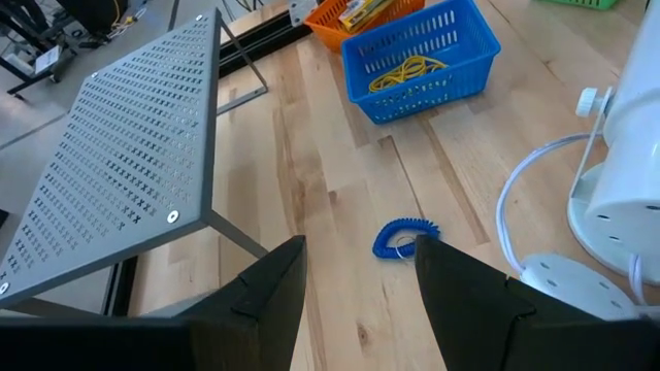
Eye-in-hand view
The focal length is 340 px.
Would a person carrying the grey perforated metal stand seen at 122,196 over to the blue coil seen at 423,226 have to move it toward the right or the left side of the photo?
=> right
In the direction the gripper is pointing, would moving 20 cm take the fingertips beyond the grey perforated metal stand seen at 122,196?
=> yes
